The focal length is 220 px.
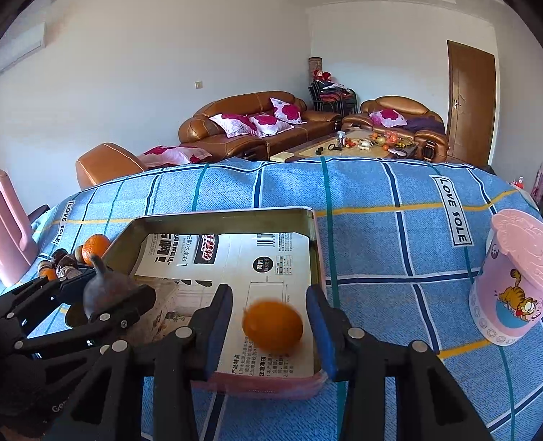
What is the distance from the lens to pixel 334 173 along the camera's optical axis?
0.796ft

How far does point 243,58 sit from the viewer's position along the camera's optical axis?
98.89 inches

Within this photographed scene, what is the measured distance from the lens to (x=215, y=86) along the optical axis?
7.840 ft

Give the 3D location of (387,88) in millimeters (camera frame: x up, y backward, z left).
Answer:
(2312, -2940, -2002)

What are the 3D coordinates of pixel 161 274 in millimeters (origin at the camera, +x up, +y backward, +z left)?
(-56, -209, 116)

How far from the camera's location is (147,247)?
235mm

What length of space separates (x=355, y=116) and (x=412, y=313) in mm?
3393

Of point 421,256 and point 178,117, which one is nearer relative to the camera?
point 421,256

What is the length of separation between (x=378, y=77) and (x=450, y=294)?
13.649 feet

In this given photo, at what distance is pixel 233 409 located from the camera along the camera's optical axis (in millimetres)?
102

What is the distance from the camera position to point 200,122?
213.9 centimetres

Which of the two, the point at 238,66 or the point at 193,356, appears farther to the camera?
the point at 238,66

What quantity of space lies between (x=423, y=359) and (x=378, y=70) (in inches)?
168.86

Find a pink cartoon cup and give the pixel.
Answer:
[514, 276]

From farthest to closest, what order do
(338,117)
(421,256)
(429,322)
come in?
(338,117), (421,256), (429,322)

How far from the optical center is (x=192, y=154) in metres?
1.402

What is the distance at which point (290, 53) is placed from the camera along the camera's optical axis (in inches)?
120.27

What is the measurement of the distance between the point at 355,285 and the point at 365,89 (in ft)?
13.720
